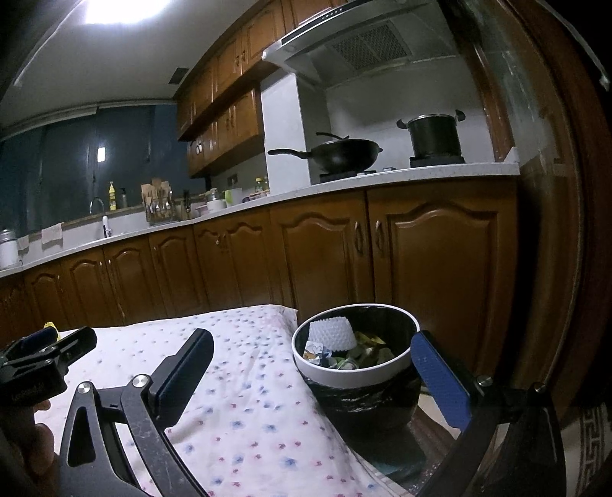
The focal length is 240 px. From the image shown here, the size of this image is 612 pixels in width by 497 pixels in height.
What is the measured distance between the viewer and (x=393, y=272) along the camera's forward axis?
0.692 meters

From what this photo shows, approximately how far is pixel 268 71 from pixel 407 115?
90.5 cm

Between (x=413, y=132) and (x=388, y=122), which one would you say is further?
(x=388, y=122)

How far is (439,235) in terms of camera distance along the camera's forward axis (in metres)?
0.571

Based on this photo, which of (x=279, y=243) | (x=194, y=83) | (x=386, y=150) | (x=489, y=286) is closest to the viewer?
(x=489, y=286)

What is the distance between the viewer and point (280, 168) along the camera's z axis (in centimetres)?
127.5

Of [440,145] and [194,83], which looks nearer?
[440,145]

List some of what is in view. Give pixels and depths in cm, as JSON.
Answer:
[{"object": "trash bin", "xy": [356, 379], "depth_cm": 25.5}]

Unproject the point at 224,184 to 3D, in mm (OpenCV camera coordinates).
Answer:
(-859, -769, 2108)

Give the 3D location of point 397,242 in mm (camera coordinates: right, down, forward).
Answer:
(251, -62, 658)

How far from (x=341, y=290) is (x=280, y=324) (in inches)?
15.96

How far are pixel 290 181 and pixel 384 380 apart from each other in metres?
1.180

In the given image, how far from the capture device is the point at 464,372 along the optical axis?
0.067 m

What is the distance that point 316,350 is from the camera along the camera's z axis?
1.053 feet

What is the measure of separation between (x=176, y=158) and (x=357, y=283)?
87.12 inches

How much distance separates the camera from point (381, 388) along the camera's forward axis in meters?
0.254

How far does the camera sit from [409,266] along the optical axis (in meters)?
0.653

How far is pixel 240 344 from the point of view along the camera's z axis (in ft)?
1.278
